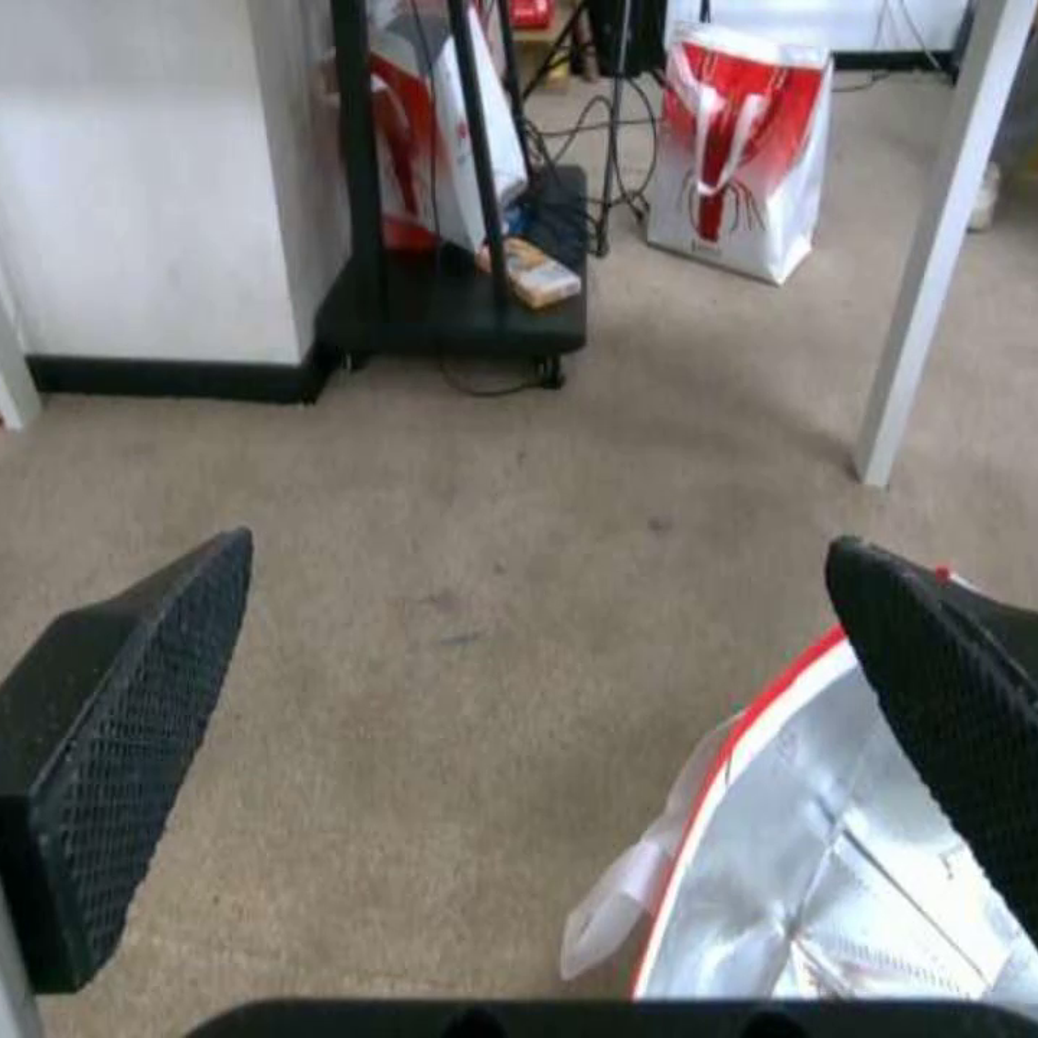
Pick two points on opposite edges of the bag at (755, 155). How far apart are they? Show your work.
Real size ≈ 30.4 cm
Opposite edges: (661, 144), (824, 164)
Size in pixels = √((824 − 661)² + (164 − 144)²) = 164 px
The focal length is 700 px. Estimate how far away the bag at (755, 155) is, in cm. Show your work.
Distance = focal length × real size / size in pixels = 700 × 30.4 / 164 = 129.8 cm
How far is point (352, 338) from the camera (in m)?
1.07
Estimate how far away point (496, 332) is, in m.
1.04
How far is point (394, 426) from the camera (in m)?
1.01
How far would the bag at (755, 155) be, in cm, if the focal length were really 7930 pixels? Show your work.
Distance = focal length × real size / size in pixels = 7930 × 30.4 / 164 = 1470.0 cm
